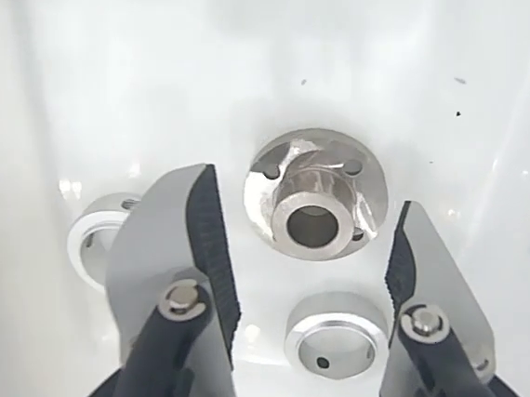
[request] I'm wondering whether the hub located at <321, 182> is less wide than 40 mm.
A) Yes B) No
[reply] B
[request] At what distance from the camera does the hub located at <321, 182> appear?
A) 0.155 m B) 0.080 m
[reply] A
